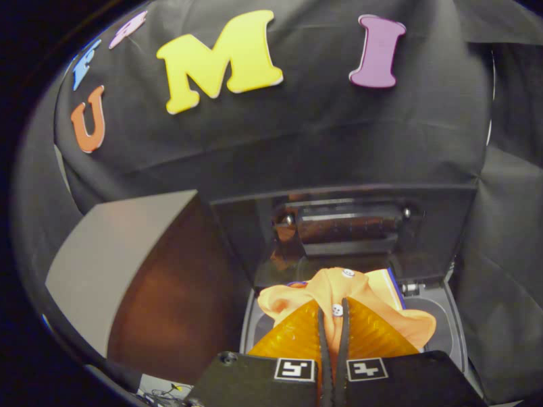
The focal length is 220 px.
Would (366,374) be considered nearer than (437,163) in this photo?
Yes

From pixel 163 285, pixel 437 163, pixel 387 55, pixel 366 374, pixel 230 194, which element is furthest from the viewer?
pixel 230 194

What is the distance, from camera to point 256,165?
0.677m

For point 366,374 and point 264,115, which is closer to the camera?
point 366,374

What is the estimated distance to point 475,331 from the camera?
36.3 centimetres

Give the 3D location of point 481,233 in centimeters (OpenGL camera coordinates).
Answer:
(61.0, -9.8, -41.5)

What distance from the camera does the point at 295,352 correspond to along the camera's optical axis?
0.074 meters

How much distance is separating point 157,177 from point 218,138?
342 mm

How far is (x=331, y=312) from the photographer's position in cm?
11.1

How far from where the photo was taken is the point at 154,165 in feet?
2.422

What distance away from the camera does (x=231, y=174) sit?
2.330 feet

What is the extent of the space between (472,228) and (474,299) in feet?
0.985

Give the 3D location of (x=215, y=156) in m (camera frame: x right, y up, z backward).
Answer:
(-0.191, 0.171, -0.681)

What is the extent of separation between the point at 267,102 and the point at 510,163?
0.699 m

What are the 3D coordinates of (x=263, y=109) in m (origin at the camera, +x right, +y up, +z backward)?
(-0.041, 0.300, -0.559)

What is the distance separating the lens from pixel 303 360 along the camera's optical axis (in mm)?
61

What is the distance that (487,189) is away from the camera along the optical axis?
0.382 m

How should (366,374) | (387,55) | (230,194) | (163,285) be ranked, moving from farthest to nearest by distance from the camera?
(230,194), (387,55), (163,285), (366,374)

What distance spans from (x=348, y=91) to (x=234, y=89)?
0.311 m

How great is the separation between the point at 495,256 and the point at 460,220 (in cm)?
18.5

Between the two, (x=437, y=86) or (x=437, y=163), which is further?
(x=437, y=163)

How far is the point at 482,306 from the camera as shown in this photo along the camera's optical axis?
1.205 feet

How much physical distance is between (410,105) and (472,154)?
24.6cm
